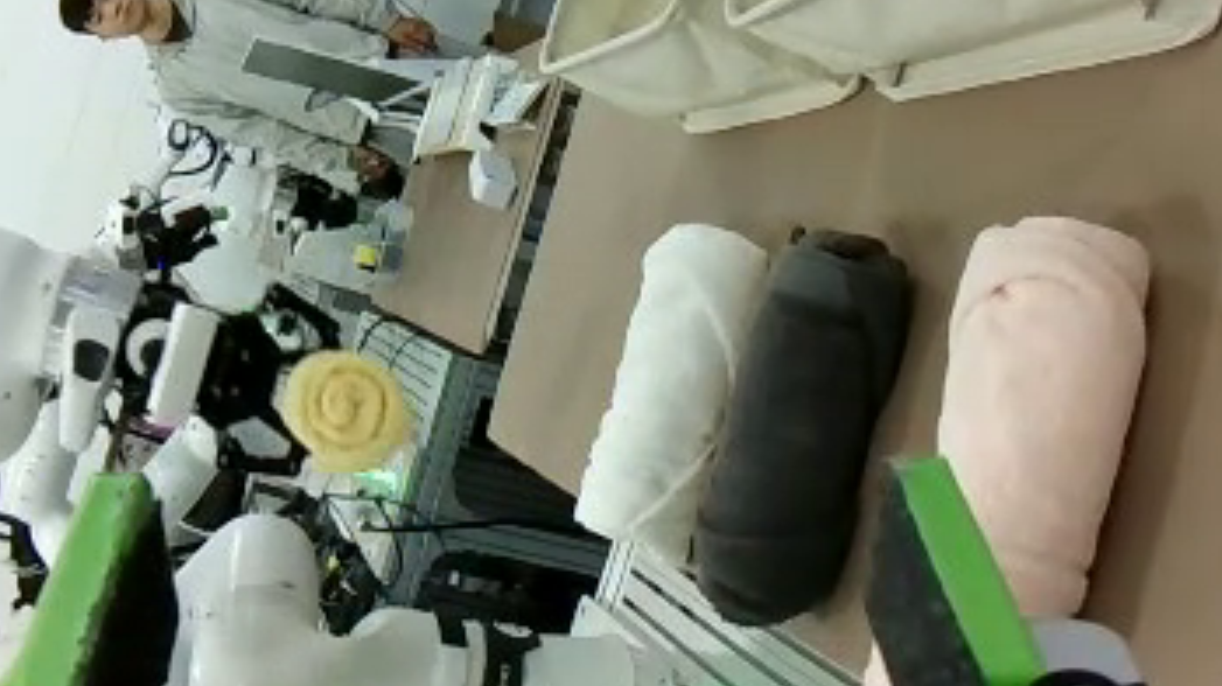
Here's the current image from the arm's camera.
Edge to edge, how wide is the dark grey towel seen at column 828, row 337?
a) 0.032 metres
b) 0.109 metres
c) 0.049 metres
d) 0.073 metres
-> d)
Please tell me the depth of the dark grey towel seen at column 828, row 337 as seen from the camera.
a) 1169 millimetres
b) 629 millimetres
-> b)
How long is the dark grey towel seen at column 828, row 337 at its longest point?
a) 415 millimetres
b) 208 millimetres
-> b)
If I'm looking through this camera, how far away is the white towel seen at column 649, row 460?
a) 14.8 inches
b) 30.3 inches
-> b)
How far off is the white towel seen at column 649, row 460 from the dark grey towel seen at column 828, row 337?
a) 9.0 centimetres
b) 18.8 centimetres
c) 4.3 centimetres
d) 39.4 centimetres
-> b)
